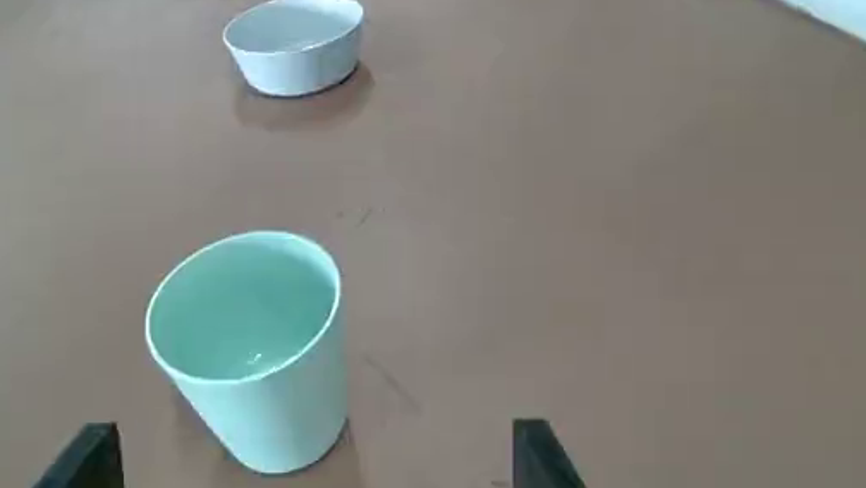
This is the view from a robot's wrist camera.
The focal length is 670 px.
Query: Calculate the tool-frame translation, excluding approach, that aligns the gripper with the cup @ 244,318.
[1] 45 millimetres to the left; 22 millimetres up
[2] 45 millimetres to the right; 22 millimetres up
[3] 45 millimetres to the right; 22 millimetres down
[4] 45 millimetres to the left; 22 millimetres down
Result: 4
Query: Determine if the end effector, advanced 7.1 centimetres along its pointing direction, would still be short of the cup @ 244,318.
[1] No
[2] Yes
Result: 2
